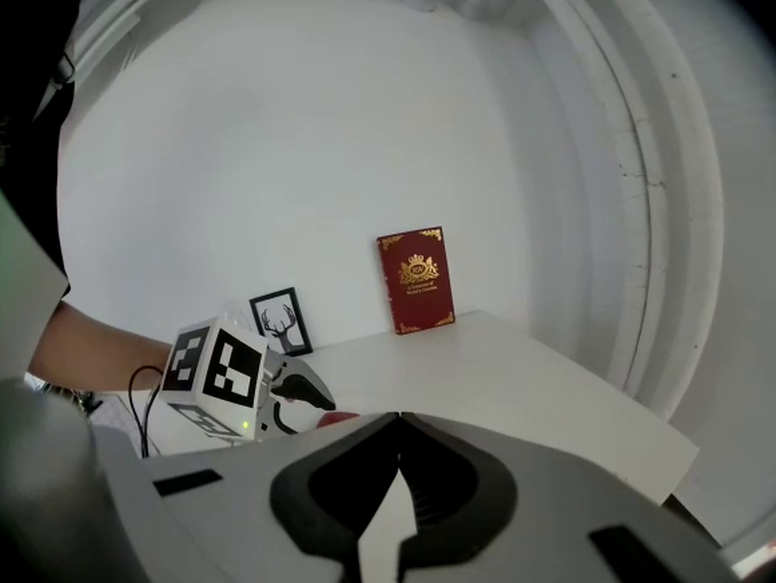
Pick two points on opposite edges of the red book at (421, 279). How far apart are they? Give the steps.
Real size ≈ 17.0 cm
Endpoints: (387, 286), (448, 275)
Size in pixels = sqrt((448 - 387)^2 + (286 - 275)^2) = 62 px
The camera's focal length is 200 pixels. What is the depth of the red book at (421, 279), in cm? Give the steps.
Distance = focal length * real size / size in pixels = 200 * 17.0 / 62 = 54.8 cm
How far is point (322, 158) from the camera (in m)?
0.457
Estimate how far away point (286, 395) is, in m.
0.226
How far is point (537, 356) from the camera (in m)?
0.345
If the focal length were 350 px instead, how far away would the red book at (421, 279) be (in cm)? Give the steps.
Distance = focal length * real size / size in pixels = 350 * 17.0 / 62 = 96.0 cm
